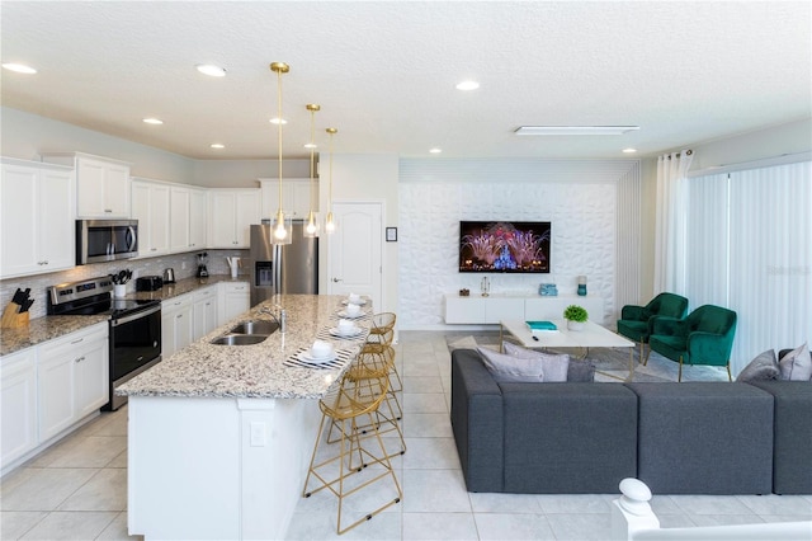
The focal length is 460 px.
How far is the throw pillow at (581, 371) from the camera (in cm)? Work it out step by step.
Edge pixels: (567, 370), (595, 370)
Real size ≈ 18.7 cm
Apparent size = 595 - 567 = 28 px
Distance = focal length × real size / apparent size = 460 × 18.7 / 28 = 307.2 cm
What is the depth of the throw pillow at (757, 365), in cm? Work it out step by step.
Edge pixels: (736, 377), (779, 377)
Real size ≈ 29.3 cm
Apparent size = 779 - 736 = 43 px
Distance = focal length × real size / apparent size = 460 × 29.3 / 43 = 313.4 cm
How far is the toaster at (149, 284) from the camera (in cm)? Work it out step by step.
Edge pixels: (135, 283), (163, 283)
Real size ≈ 33.8 cm
Apparent size = 163 - 135 = 28 px
Distance = focal length × real size / apparent size = 460 × 33.8 / 28 = 555.3 cm
